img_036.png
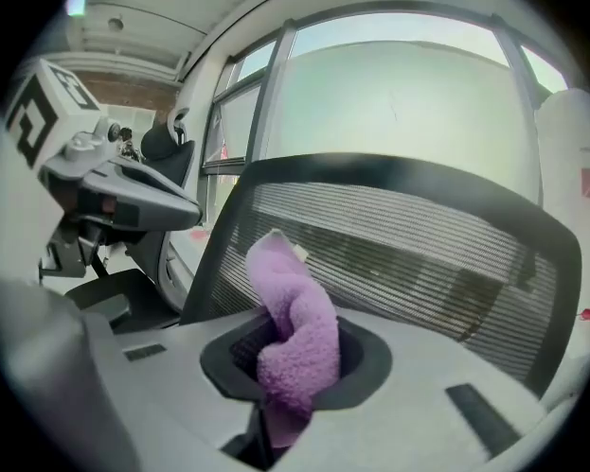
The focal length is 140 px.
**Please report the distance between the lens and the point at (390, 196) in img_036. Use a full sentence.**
The photo places the point at (390, 196) in img_036 at a depth of 13.8 cm.

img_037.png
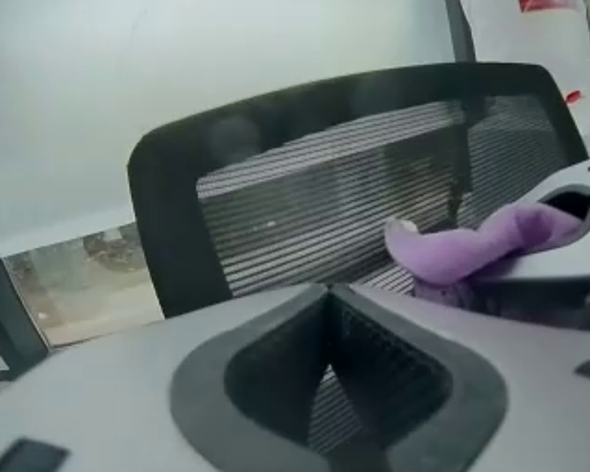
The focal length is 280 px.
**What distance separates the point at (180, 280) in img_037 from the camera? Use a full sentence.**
The distance between the lens and the point at (180, 280) in img_037 is 17.9 cm.

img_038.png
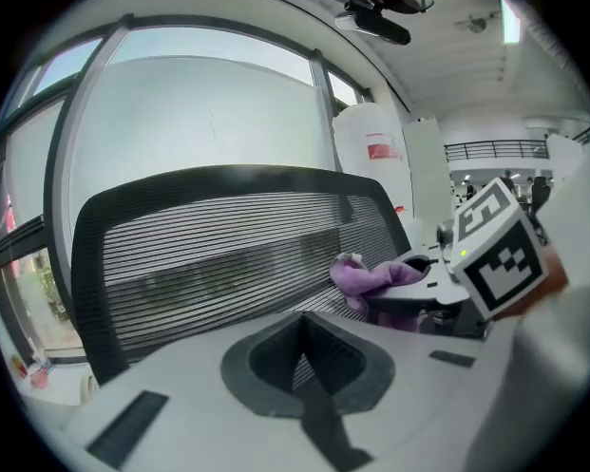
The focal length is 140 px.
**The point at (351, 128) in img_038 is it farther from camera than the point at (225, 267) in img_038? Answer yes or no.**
yes

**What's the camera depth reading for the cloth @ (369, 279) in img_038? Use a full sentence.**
As far as I can tell, the cloth @ (369, 279) in img_038 is 15.7 cm from the camera.

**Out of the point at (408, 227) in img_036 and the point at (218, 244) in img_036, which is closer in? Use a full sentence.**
Looking at the point at (408, 227) in img_036 and the point at (218, 244) in img_036, the camera sits closer to the point at (408, 227) in img_036.

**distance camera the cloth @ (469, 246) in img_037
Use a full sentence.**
The distance from the camera to the cloth @ (469, 246) in img_037 is 15.5 cm.

